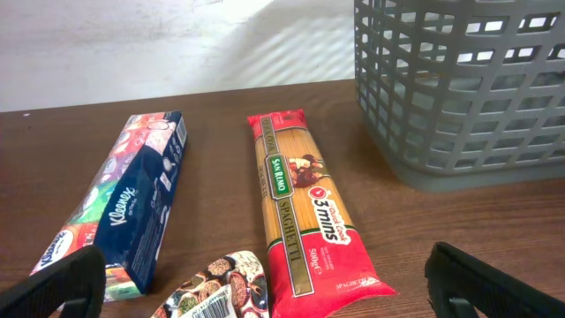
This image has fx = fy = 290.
Quick one: is the spaghetti pack @ column 300, row 212 leftward of the tool tip?
1) Yes
2) No
-> 2
In the photo, does the tissue box @ column 133, row 199 appear to the left of the hand?
1) Yes
2) No
-> 1
Robot, how far forward along the gripper's pointing direction is the spaghetti pack @ column 300, row 212 from your fingertips?
1) 1.4 inches
2) 13.8 inches
3) 2.9 inches
4) 6.3 inches
-> 4
For the fingers to point straight at the snack packet @ column 222, row 287, how much horizontal and vertical travel is needed?
1) 1.5 inches right; 3.1 inches up
2) 1.5 inches right; 3.1 inches down
3) 1.5 inches left; 3.1 inches down
4) 1.5 inches left; 3.1 inches up
-> 3
Given the gripper's current pointing direction, how far ahead of the fingertips is the snack packet @ column 222, row 287?
1) 1.5 inches
2) 0.7 inches
3) 2.2 inches
4) 1.0 inches
-> 3
Estimate depth: the tissue box @ column 133, row 199.
1) 5.4 inches
2) 10.5 inches
-> 2
